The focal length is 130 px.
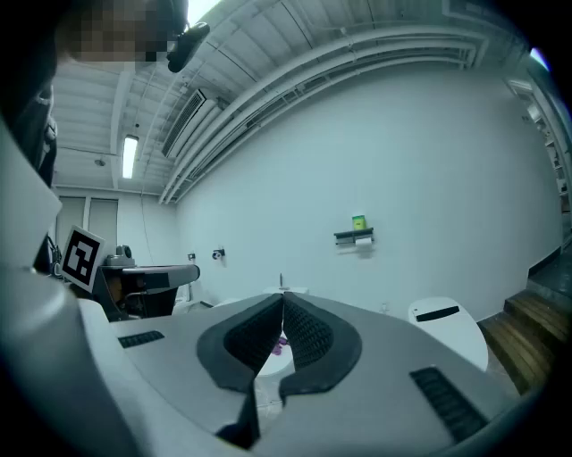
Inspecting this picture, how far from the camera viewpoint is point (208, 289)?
7.309ft

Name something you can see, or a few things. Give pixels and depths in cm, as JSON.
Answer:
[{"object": "toilet paper holder", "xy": [355, 236], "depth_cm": 100.4}]

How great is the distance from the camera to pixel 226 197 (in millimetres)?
1892

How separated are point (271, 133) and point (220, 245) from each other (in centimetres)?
174.2

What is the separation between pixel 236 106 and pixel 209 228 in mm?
1848

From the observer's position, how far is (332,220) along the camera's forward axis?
1110mm

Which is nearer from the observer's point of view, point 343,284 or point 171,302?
point 171,302

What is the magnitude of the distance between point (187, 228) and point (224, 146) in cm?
209.9

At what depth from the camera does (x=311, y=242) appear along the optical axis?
1207 millimetres

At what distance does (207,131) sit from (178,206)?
284.1 cm

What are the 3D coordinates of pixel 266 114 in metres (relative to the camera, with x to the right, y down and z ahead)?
(-0.230, -1.385, 1.388)

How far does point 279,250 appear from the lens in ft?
4.560

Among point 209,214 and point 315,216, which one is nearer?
point 315,216

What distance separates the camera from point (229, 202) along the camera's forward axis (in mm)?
1851

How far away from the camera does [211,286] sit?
2166mm

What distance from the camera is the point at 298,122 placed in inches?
50.48

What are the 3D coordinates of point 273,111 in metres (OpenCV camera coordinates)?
(-0.138, -1.396, 1.342)

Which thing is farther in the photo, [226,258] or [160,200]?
[160,200]
